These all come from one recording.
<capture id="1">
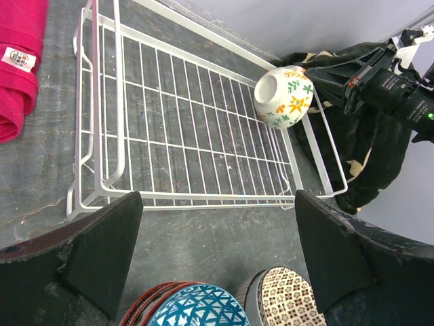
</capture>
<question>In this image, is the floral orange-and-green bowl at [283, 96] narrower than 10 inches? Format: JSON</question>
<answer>{"answer": true}</answer>
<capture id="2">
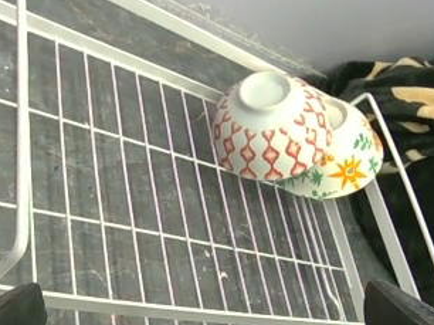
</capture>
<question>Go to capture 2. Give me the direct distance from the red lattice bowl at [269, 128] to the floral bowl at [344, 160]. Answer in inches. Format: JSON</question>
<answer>{"answer_in": 3.6}</answer>
